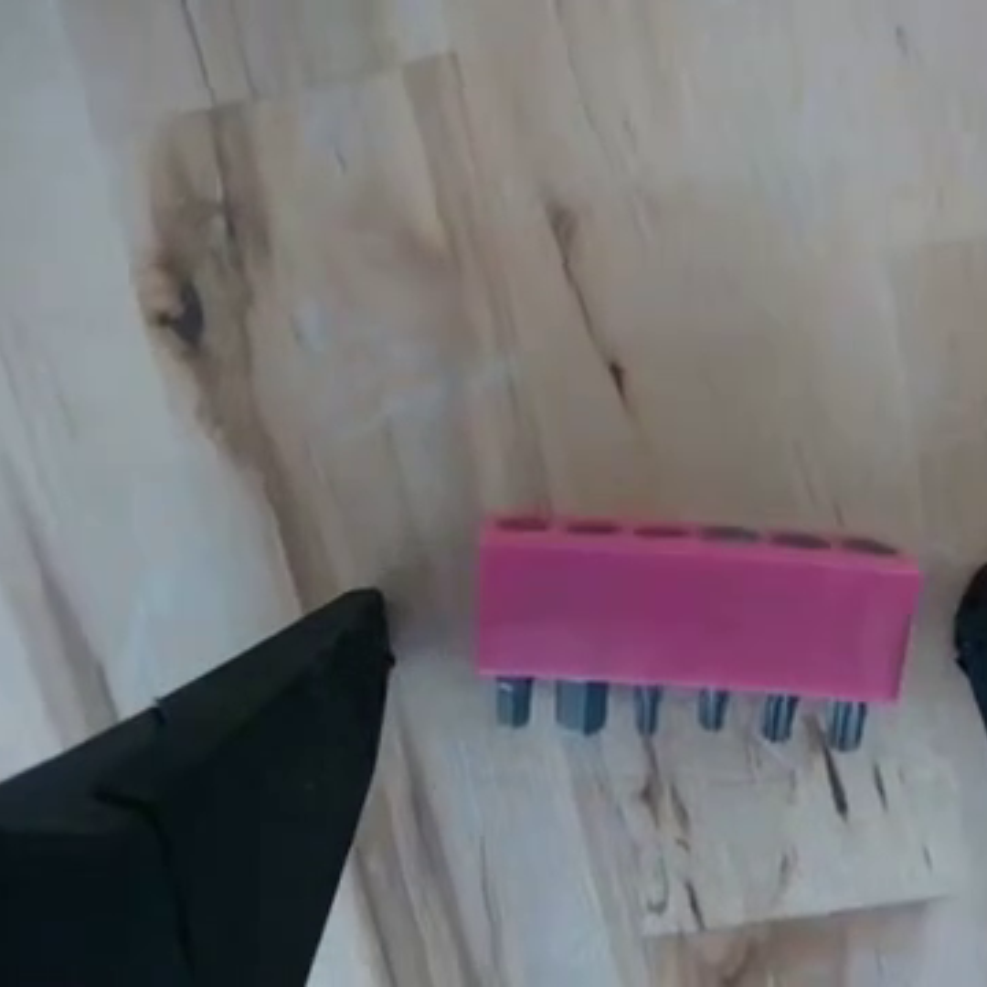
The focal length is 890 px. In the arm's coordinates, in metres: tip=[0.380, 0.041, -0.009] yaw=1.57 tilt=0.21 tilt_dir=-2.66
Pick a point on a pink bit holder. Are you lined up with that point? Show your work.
Pink bit holder: pixel (695, 610)
Where the gripper would land: (696, 647)
Offset right in the image ≈ 0.000 m
Offset up in the image ≈ 0.008 m
Image right, in the arm's axes = (cos(yaw), sin(yaw)) = (cos(1.57), sin(1.57)) = (0.001, 1.000)
Image up, in the arm's axes = (-sin(yaw), cos(yaw)) = (-1.000, 0.001)
Move = offset right · image right + offset up · image up = 0.000 · (0.001, 1.000) + 0.008 · (-1.000, 0.001) = (-0.008, 0.000) m
Goal = tip + move = (0.380, 0.041) + (-0.008, 0.000) = (0.372, 0.041) m
Length of the move = √((-0.008)² + 0.000²) = 0.008 m
Lined up (within 0.02 m)? 0.008 < 0.02, so yes
